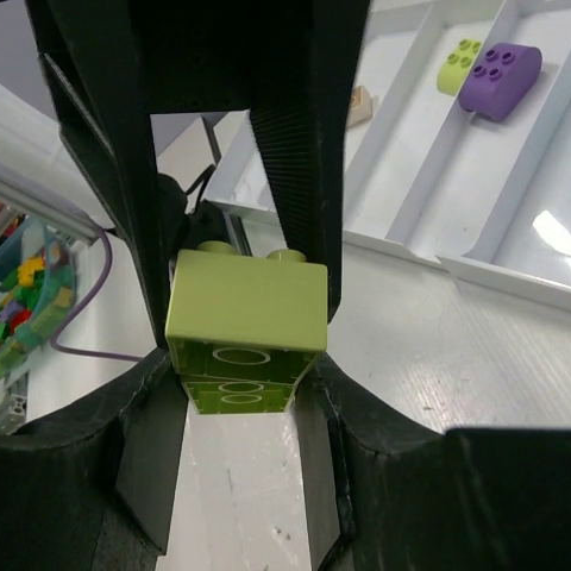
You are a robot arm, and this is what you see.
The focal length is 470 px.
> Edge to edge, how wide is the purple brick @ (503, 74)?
5 cm
